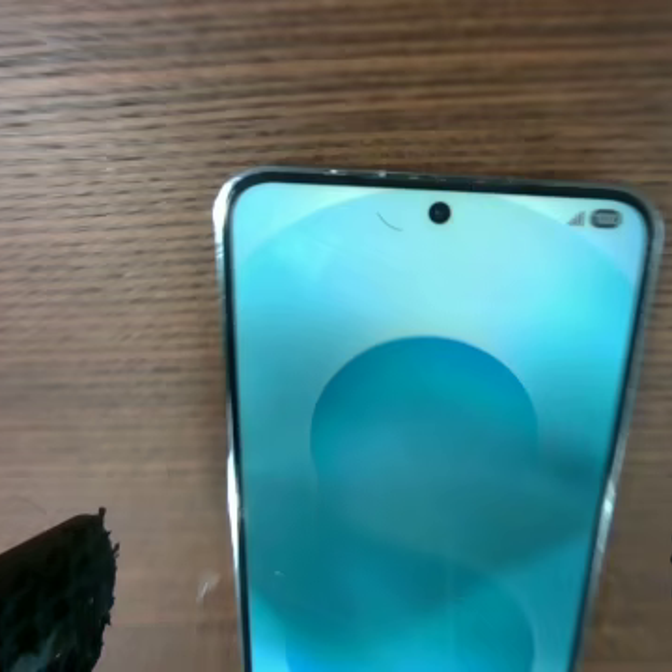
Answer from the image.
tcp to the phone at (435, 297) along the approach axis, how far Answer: 22 millimetres.
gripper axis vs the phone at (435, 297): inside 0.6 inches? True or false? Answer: False.
